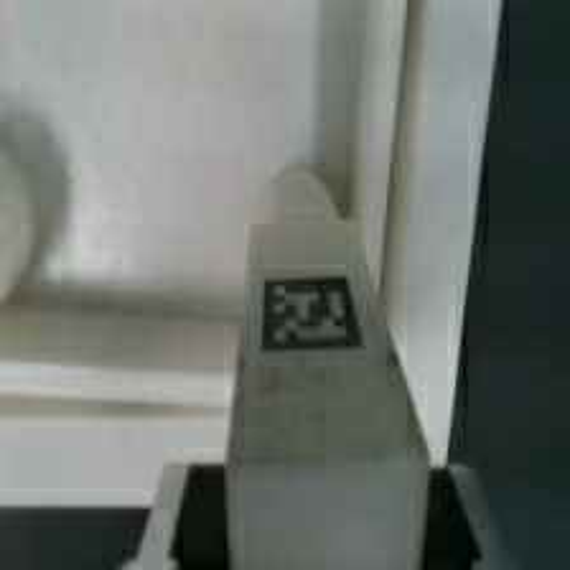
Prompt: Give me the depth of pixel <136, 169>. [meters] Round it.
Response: I'd estimate 0.14 m.

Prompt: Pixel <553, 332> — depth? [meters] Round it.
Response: About 0.16 m.

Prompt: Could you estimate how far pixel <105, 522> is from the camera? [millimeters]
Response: It's roughly 175 mm from the lens.

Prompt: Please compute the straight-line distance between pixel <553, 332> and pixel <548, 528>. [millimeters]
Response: 56 mm or so.

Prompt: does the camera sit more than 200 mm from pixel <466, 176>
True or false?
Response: false

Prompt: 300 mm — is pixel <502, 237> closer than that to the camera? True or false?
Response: true

